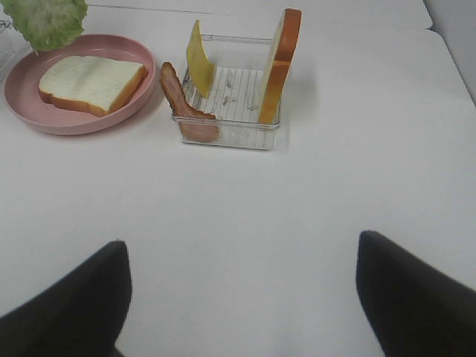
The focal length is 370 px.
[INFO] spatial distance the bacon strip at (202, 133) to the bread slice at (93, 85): 6.9 in
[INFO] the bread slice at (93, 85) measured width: 5.0 in
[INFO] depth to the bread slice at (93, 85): 20.2 in
